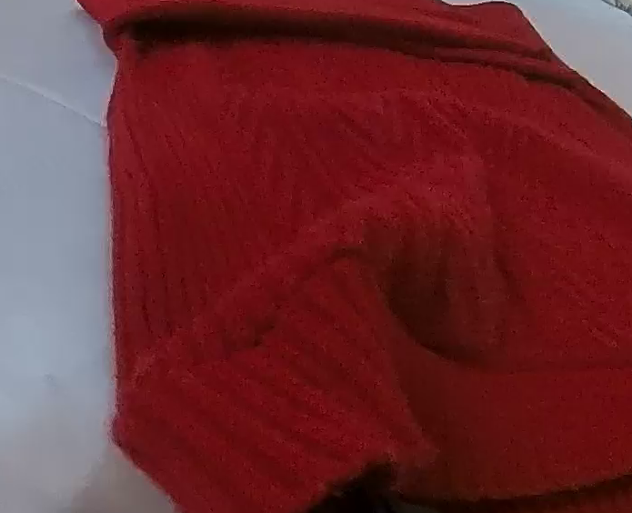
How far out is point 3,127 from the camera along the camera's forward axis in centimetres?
24.9

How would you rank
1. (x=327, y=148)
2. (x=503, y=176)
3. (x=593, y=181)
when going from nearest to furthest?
1. (x=327, y=148)
2. (x=503, y=176)
3. (x=593, y=181)

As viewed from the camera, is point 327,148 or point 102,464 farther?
point 327,148

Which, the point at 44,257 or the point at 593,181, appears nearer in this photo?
the point at 44,257

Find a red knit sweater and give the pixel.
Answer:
(432,178)

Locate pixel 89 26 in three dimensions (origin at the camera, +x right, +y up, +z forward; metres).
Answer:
(-0.163, 0.181, 0.381)

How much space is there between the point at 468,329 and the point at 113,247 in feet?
0.407

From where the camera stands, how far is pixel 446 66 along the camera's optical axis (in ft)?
1.301

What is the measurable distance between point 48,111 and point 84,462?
20.7 cm

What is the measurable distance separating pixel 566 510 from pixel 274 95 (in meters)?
0.230

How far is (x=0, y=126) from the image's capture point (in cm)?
24.8

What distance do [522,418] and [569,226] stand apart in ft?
0.425

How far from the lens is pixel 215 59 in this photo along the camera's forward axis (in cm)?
31.8

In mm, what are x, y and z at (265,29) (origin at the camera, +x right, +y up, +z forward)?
(-28, 154, 361)

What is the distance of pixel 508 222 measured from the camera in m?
0.241

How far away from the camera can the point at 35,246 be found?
186mm

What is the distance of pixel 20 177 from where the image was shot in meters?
0.217

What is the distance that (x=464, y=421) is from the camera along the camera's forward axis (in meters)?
0.155
